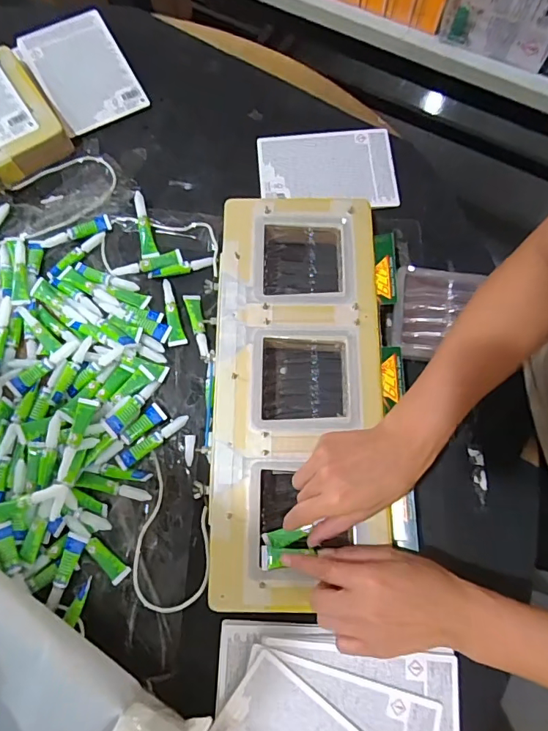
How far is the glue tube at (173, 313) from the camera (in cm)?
52.2
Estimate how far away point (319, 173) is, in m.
0.578
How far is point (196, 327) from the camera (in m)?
0.510
